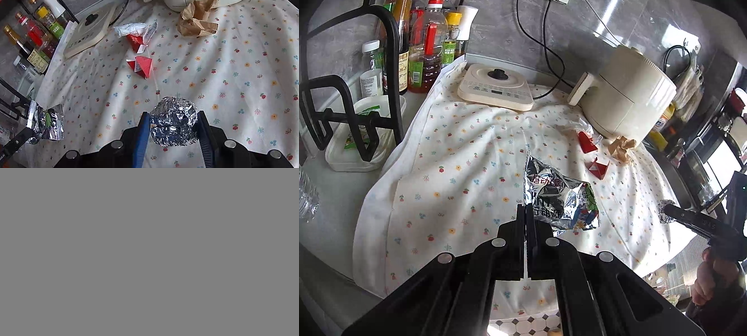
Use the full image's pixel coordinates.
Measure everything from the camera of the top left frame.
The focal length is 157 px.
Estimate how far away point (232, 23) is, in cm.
27.1
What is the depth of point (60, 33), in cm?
45.9
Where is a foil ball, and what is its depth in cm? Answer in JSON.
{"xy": [173, 123], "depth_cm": 11.0}
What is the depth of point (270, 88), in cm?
17.8
